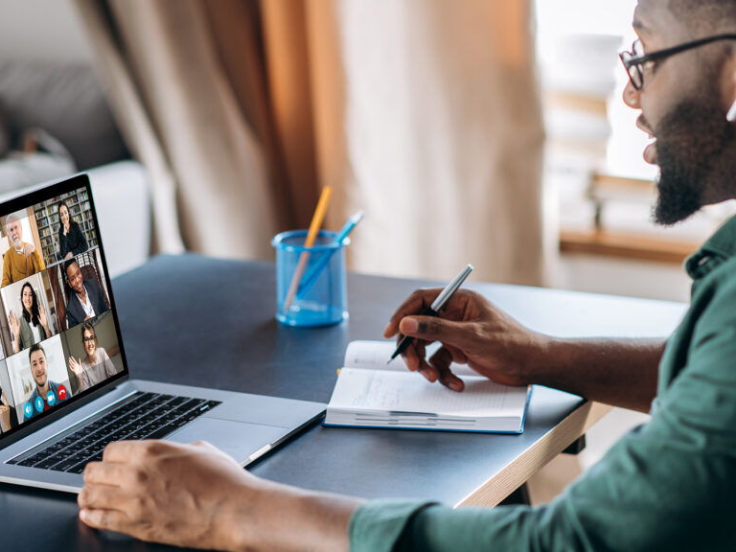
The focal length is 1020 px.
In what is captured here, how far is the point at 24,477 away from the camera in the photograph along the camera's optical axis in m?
1.02

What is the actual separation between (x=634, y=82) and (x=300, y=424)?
510 millimetres

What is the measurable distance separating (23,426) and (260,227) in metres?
1.81

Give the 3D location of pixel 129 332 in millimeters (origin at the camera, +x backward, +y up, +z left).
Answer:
(-1466, -81, 346)

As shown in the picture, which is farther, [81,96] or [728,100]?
[81,96]

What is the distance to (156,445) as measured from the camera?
0.97 meters

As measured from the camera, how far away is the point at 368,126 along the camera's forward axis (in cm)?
263

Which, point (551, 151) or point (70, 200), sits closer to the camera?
point (70, 200)

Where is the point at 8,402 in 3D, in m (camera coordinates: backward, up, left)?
(-1.07, -0.13, 0.38)

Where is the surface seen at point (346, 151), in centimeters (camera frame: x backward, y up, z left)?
(-265, 32, 6)

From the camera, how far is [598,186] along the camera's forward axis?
2855 mm

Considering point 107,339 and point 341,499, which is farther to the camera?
point 107,339

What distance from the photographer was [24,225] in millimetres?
1095

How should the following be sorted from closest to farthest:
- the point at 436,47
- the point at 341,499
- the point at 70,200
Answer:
the point at 341,499
the point at 70,200
the point at 436,47

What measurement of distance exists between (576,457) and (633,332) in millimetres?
886

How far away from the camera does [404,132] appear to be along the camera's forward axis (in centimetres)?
261

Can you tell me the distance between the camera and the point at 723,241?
0.92 meters

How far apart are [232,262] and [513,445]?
0.84 metres

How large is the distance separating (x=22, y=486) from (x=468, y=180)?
5.68ft

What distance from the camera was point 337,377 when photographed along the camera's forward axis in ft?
4.22

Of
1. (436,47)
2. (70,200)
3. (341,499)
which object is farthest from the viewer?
(436,47)

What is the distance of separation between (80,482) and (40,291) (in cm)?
23

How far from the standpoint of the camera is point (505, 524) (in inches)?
32.5
